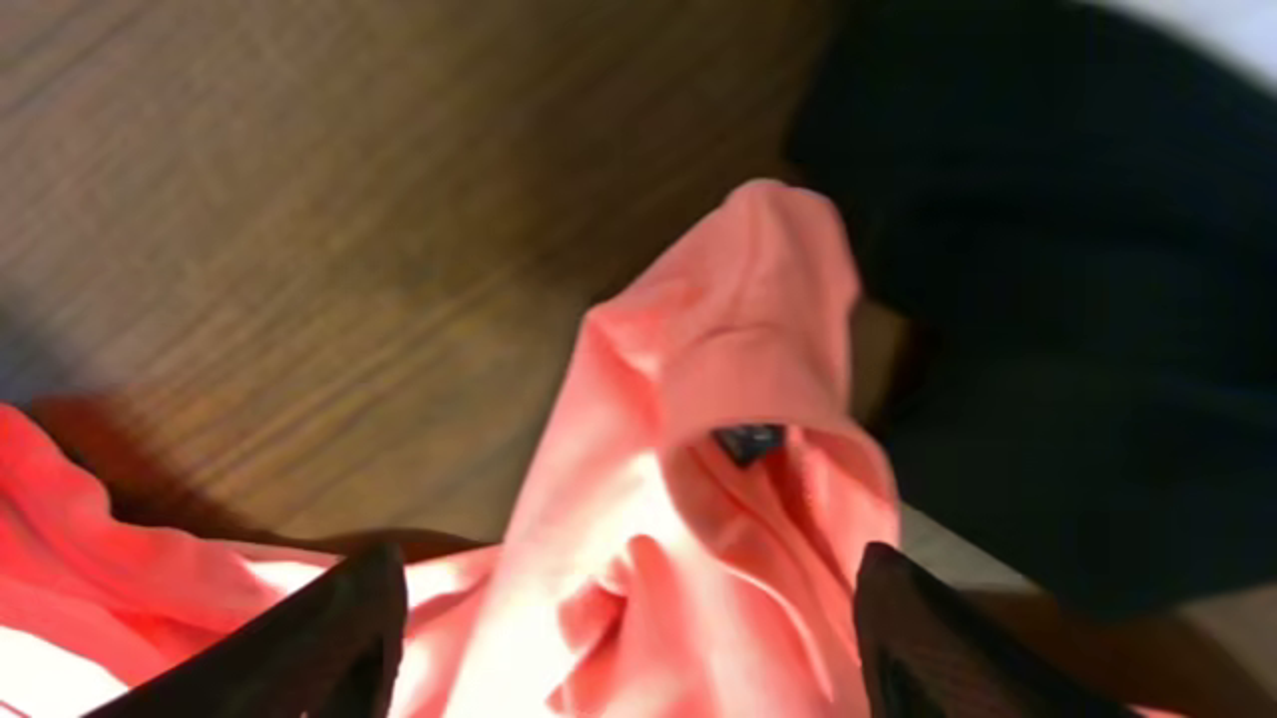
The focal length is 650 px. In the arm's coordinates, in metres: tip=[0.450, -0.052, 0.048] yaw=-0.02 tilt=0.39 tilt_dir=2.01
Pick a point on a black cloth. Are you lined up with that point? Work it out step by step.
Black cloth: at (1124, 262)
Going straight down, the gripper lands at: (668, 505)
Error right in the image ~ 0.086 m
Error up in the image ~ 0.051 m
Image right, in the arm's axes = (cos(yaw), sin(yaw)) = (cos(-0.02), sin(-0.02)) = (1.000, -0.020)
Image up, in the arm's axes = (-sin(yaw), cos(yaw)) = (0.020, 1.000)
Move = error right * image right + error up * image up = 0.086 * (1.000, -0.020) + 0.051 * (0.020, 1.000) = (0.087, 0.049) m
Goal = tip + move = (0.450, -0.052) + (0.087, 0.049) = (0.537, -0.003) m
Distance to move = sqrt(0.087**2 + 0.049**2) = 0.100 m
Lined up (within 0.02 m)? 0.100 >= 0.02, so no
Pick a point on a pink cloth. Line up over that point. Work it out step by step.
Pink cloth: at (653, 605)
Going straight down, the gripper lands at: (668, 505)
Error right in the image ~ -0.003 m
Error up in the image ~ -0.023 m
Image right, in the arm's axes = (cos(yaw), sin(yaw)) = (cos(-0.02), sin(-0.02)) = (1.000, -0.020)
Image up, in the arm's axes = (-sin(yaw), cos(yaw)) = (0.020, 1.000)
Move = error right * image right + error up * image up = -0.003 * (1.000, -0.020) + (-0.023) * (0.020, 1.000) = (-0.003, -0.023) m
Goal = tip + move = (0.450, -0.052) + (-0.003, -0.023) = (0.447, -0.075) m
Distance to move = sqrt((-0.003)**2 + (-0.023)**2) = 0.023 m
Already lined up (within 0.02 m)? 0.023 >= 0.02, so no
